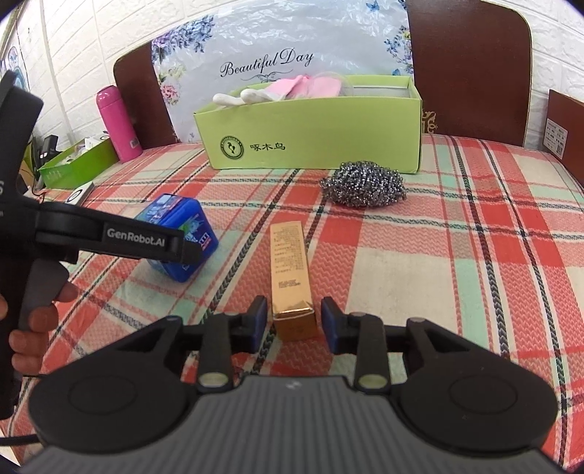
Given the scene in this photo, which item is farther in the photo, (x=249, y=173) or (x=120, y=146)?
(x=120, y=146)

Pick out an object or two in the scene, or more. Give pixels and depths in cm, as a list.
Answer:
- steel wool scrubber (365, 186): 22.9 cm
- long gold box (292, 277): 16.0 cm

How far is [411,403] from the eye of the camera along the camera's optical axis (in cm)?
4.6

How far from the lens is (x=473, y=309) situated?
0.151 metres

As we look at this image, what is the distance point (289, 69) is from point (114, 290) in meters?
0.405

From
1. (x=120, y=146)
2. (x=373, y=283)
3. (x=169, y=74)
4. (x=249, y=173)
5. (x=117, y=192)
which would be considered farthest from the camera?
(x=120, y=146)

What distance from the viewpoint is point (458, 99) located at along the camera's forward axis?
1.074ft

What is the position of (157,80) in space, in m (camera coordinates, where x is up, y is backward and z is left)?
(0.332, -0.459, 0.289)

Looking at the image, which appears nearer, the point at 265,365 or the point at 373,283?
the point at 265,365

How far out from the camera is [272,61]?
38.4 centimetres

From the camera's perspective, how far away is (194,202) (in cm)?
21.1

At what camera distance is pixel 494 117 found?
31.7cm

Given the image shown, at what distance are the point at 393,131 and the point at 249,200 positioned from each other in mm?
172

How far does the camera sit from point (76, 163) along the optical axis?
1.504ft

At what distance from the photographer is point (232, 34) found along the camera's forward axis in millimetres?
366

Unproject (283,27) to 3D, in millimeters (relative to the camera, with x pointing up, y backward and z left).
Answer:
(333, -340, 14)

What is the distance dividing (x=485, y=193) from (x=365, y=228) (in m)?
0.155

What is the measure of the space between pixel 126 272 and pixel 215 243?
4.11 inches
